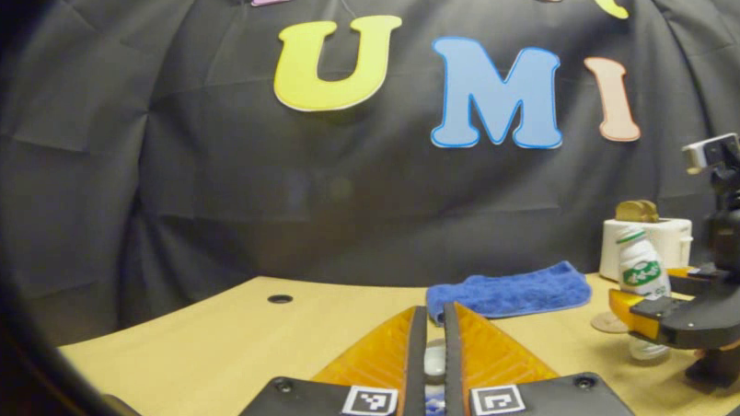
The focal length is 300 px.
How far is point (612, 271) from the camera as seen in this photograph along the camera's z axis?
0.521 meters

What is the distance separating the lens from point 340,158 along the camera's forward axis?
682 mm

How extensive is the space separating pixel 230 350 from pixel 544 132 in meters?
0.852

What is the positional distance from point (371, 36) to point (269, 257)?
2.339 ft

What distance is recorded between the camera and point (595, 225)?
0.612m

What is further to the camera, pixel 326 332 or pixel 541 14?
pixel 541 14

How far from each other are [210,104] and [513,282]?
36.48 inches

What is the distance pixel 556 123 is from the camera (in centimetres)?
61.5

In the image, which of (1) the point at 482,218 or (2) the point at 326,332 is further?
(1) the point at 482,218

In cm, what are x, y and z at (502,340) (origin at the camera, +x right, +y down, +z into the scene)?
(4.2, 5.4, 8.4)

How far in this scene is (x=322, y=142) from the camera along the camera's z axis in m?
0.678

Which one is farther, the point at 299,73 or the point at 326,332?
the point at 299,73

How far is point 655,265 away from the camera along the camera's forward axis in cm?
18.5

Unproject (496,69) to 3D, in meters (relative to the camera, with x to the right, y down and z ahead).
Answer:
(0.314, -0.403, 0.616)

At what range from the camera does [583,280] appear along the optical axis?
49.7 cm

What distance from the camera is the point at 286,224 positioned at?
0.705 m

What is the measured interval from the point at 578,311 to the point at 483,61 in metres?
0.707

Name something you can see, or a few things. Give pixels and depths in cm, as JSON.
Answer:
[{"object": "round coaster", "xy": [605, 322], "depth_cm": 34.4}, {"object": "teapot lid", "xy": [434, 362], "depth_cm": 7.9}]
